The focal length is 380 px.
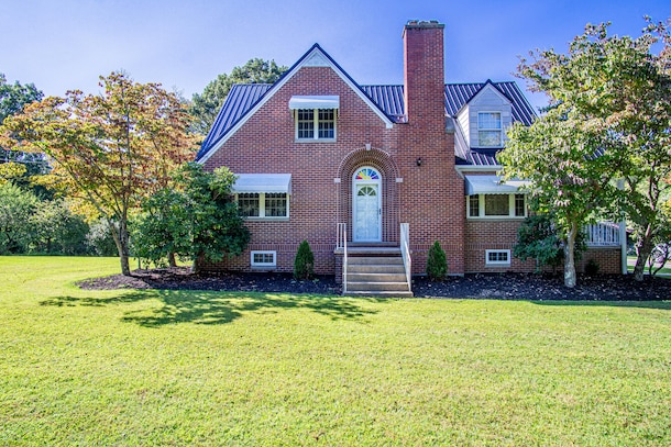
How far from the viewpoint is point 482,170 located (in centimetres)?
1368

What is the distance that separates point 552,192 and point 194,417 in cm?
1045

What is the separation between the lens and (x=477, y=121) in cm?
1453

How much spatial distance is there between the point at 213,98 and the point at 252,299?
34144mm

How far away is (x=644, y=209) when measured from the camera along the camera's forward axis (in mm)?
10687

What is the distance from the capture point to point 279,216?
13.3 metres

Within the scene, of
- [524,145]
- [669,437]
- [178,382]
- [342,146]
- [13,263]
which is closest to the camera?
[669,437]

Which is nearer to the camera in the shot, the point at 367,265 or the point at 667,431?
the point at 667,431

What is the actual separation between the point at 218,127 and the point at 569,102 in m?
12.0

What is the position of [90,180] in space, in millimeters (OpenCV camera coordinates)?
(-7256, -1275, 11138)

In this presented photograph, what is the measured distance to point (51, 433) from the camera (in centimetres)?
337

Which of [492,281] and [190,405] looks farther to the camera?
[492,281]

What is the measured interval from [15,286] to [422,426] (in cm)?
1181

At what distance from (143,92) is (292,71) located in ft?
16.1

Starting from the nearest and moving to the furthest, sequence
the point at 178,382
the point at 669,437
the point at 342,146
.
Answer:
the point at 669,437 < the point at 178,382 < the point at 342,146

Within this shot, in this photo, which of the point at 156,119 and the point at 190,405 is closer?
the point at 190,405

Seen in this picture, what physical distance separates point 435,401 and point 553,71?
34.0ft

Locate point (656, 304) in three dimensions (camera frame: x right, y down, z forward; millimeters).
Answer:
(7777, 1972, 9094)

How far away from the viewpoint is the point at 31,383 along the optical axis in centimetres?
427

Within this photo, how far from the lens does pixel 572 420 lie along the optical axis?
3662 millimetres

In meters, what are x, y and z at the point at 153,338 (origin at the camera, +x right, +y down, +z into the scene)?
(-2.84, 1.80, 5.86)

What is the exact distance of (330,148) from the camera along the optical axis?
43.4 feet

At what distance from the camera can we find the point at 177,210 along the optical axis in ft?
36.2
